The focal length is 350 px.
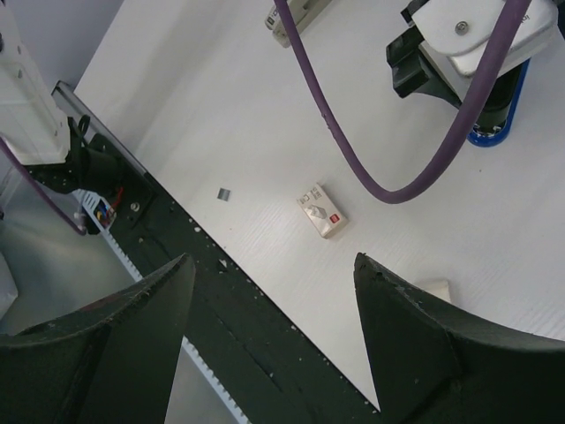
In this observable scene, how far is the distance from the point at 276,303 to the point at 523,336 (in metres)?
0.338

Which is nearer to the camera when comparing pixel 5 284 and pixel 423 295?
pixel 423 295

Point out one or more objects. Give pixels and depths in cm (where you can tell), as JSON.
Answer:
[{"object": "stapler", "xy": [495, 124], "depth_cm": 28.7}, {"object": "purple cable", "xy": [347, 153]}, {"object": "small beige staple box", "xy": [322, 210], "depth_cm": 36.7}, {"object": "tiny grey staple strip", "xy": [224, 194], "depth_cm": 45.4}]

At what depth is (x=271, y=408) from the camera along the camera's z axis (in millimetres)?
371

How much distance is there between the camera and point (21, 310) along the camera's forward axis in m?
0.625

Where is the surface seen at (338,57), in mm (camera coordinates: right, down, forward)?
(66, -185, 406)

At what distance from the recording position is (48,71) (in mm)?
682

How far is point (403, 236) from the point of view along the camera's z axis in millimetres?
340

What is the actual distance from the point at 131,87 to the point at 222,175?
27.6 centimetres

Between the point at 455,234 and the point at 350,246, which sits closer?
the point at 455,234

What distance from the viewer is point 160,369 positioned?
10.5 cm

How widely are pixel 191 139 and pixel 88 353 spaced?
46.5 cm

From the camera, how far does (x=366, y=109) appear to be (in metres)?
0.379

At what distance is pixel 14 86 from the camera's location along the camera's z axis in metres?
0.306

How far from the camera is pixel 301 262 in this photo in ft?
1.272

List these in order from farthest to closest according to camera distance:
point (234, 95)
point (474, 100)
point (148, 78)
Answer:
point (148, 78), point (234, 95), point (474, 100)

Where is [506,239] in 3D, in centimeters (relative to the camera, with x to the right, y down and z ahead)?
(19.6, 2.2, 29.9)

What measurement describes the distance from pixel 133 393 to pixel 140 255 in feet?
1.481
